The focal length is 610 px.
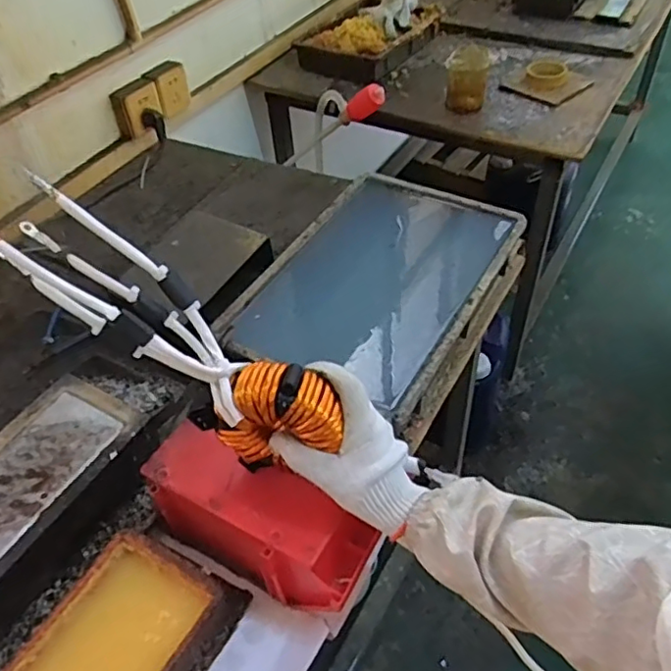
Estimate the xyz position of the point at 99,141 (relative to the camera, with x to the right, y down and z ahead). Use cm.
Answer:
(-46.2, -37.9, 119.2)

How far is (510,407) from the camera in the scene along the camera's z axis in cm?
168.5

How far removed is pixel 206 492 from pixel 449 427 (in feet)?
2.950

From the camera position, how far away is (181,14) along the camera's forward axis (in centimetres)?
125.9

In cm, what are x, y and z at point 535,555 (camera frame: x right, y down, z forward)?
(14.4, 15.9, 43.9)

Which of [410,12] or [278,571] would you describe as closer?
[278,571]

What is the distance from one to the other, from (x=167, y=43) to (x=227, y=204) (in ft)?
1.271

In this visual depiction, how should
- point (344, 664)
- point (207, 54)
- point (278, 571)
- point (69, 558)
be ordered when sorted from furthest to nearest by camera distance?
1. point (207, 54)
2. point (344, 664)
3. point (69, 558)
4. point (278, 571)

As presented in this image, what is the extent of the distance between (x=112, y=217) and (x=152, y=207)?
7.6cm

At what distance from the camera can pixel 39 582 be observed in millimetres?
626

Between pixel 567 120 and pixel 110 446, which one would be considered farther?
pixel 567 120

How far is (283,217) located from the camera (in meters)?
1.093

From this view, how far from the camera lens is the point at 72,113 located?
112.8 cm

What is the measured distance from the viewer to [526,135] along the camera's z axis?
1.254m

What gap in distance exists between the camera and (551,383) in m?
1.763

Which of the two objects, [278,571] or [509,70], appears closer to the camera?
[278,571]

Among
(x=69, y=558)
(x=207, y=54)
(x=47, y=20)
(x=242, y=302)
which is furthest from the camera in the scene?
(x=207, y=54)

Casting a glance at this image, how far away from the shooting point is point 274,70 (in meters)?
1.501

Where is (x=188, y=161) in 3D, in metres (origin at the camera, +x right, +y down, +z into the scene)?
(-0.301, -0.358, 1.252)

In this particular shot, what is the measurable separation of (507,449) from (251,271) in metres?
0.969

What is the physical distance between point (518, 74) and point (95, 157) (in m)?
0.958

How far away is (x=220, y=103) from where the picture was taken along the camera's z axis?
57.25 inches

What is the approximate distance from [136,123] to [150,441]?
78.5cm
